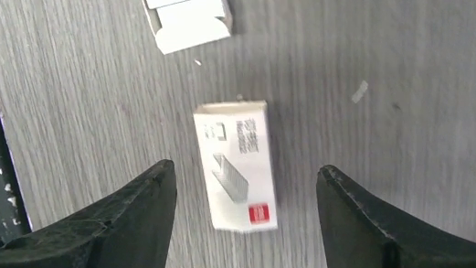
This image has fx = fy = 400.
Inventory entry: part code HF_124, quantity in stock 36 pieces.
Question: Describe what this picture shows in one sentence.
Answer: Two dark gripper fingers reach over a grey, wood-grained surface on which a small whitish box-like object lies, with another white item partly in view at the top.

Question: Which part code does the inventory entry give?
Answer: The part code given is HF_124.

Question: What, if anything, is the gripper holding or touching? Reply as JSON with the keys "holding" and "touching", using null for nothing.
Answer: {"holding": null, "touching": null}

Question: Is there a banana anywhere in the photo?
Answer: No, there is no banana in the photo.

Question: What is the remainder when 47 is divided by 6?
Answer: The remainder is 5.

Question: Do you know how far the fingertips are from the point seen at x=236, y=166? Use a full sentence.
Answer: The Euclidean distance from the gripper fingertips to the point seen at x=236, y=166 is 1.6 cm.

